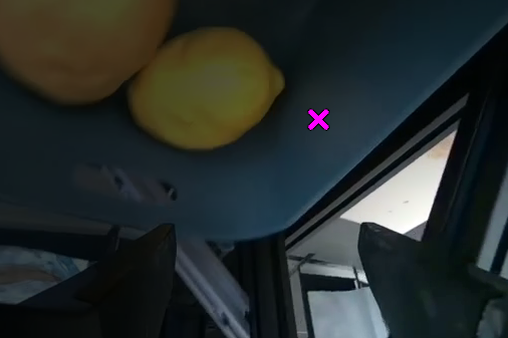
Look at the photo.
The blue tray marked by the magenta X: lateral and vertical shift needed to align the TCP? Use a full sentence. The gripper is lined up with the blue tray marked by the magenta X once it moves 2.4 centimetres right and 3.0 centimetres up.
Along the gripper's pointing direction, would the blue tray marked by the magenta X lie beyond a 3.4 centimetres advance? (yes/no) Yes.
